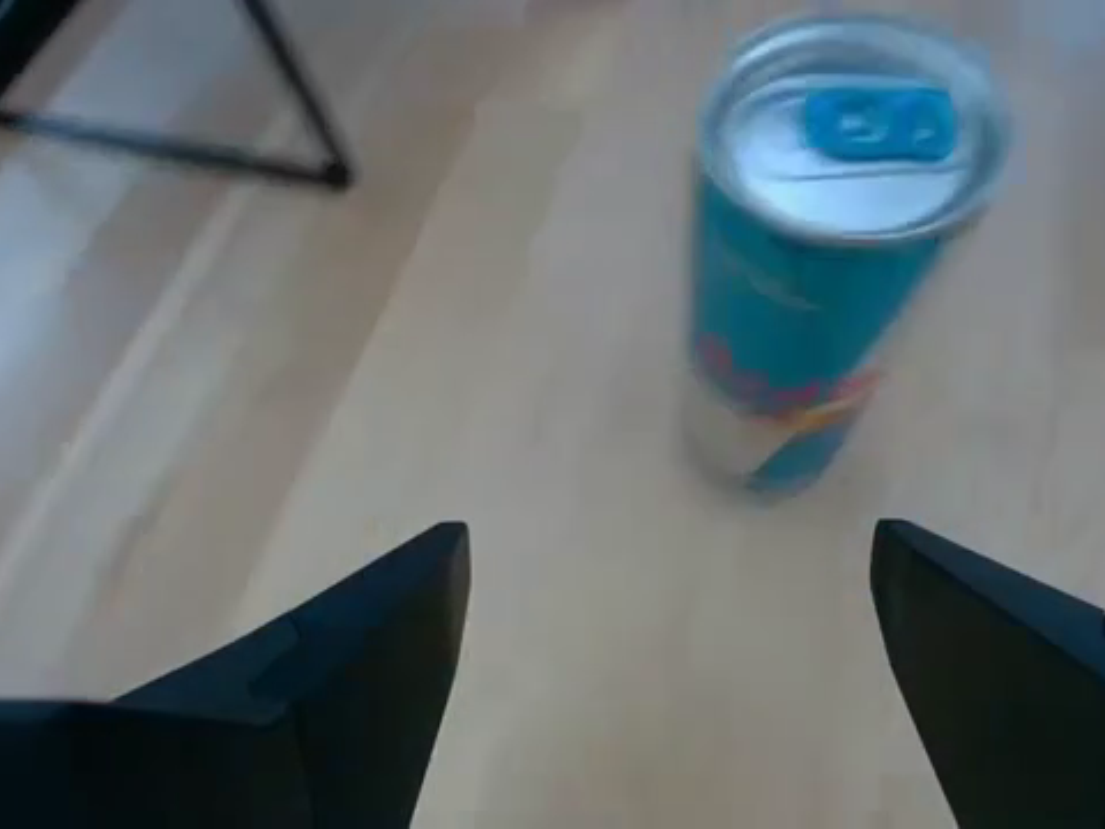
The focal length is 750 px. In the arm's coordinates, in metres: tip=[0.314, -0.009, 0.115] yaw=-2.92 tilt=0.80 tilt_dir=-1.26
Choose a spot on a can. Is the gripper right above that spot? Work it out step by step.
Can: pixel (852, 127)
Going straight down, the gripper lands at: (665, 668)
Error right in the picture ≈ 0.037 m
Error up in the picture ≈ 0.073 m
Picture right, in the arm's axes = (cos(yaw), sin(yaw)) = (cos(-2.92), sin(-2.92)) = (-0.976, -0.220)
Picture up, in the arm's axes = (-sin(yaw), cos(yaw)) = (0.220, -0.976)
Move = error right × picture right + error up × picture up = 0.037 × (-0.976, -0.220) + 0.073 × (0.220, -0.976) = (-0.020, -0.079) m
Target = tip + move = (0.314, -0.009) + (-0.020, -0.079) = (0.294, -0.088) m
Distance to move = √((-0.020)² + (-0.079)²) = 0.081 m
Lined up (within 0.02 m)? 0.081 ≥ 0.02, so no
